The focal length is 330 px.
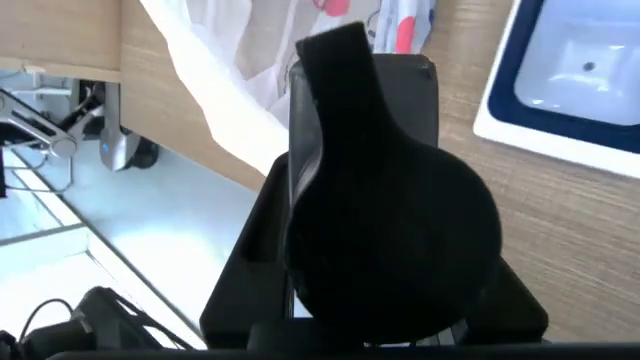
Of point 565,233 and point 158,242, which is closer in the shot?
point 565,233

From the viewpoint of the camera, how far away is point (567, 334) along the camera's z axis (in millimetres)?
236

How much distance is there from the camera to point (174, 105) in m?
0.461

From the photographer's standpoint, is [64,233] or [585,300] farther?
[64,233]

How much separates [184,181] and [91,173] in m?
1.026

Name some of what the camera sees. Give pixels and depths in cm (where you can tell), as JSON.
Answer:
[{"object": "toy sink", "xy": [570, 69], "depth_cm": 16.7}, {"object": "bag", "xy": [250, 69], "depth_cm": 36.3}, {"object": "box", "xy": [415, 85]}]

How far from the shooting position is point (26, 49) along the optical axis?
1.528 feet

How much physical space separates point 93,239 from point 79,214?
291 millimetres

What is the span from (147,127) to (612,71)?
538mm

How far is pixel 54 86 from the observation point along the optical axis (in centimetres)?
203.6

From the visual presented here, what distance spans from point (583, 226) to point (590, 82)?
0.355ft

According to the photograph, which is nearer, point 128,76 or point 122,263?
point 128,76

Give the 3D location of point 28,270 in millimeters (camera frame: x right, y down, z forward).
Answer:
(-1909, 606, 2156)

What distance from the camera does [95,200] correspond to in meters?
2.213

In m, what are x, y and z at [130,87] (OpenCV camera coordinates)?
(-0.298, -0.145, 0.520)

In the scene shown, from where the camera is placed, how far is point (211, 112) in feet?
0.878

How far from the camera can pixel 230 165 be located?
411 mm

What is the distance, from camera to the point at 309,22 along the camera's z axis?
319 millimetres
